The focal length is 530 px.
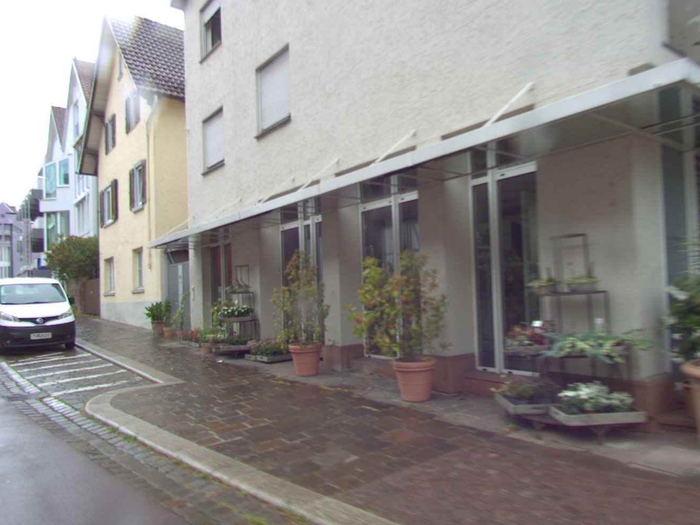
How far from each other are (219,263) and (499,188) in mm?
9600

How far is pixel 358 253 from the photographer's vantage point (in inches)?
338

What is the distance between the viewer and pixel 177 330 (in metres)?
15.7

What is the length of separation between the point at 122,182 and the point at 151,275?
16.2ft

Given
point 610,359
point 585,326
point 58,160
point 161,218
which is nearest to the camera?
point 610,359

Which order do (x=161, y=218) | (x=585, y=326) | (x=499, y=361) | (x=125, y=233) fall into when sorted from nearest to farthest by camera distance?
1. (x=585, y=326)
2. (x=499, y=361)
3. (x=161, y=218)
4. (x=125, y=233)

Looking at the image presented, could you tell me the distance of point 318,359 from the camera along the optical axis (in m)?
7.98

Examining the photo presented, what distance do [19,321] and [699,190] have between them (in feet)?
44.5

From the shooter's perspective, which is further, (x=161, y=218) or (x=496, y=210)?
(x=161, y=218)

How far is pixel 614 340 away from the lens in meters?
4.47

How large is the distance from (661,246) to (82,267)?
90.6 ft

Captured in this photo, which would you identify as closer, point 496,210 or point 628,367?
point 628,367

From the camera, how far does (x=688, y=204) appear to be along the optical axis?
210 inches

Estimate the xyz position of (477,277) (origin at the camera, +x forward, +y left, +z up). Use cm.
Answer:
(673, -161, -18)

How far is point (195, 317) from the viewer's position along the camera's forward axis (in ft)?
46.1

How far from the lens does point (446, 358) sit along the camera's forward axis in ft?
21.1

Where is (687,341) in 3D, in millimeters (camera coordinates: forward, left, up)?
(5207, -3341, -766)

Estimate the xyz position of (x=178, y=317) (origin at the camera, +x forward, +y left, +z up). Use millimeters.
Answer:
(13714, 4420, -1381)

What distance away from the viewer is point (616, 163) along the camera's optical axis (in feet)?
16.0

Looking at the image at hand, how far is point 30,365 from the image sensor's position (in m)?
11.6

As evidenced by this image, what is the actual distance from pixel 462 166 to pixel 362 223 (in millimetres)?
2330

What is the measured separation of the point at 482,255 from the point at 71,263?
2625cm

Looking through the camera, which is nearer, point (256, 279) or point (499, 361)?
point (499, 361)
